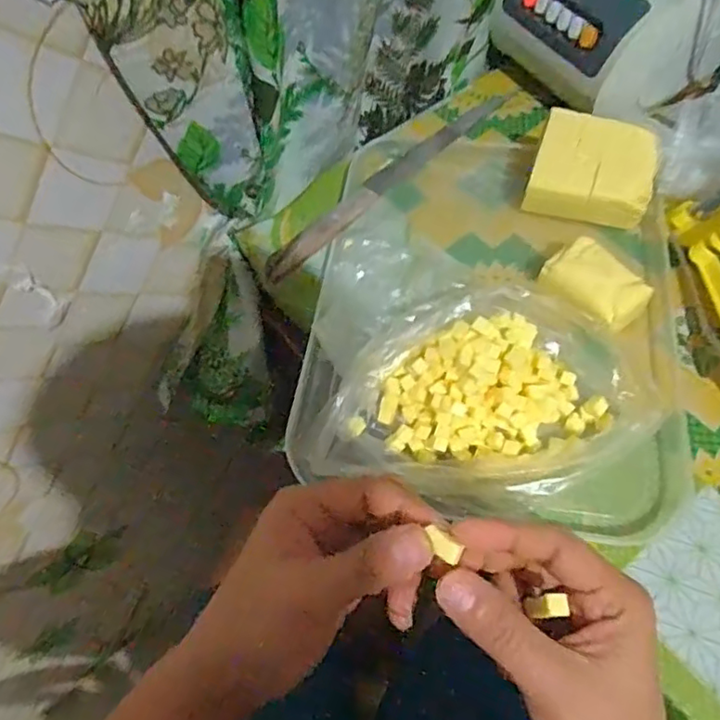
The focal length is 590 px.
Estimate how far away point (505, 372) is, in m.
0.333
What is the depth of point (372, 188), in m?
0.456
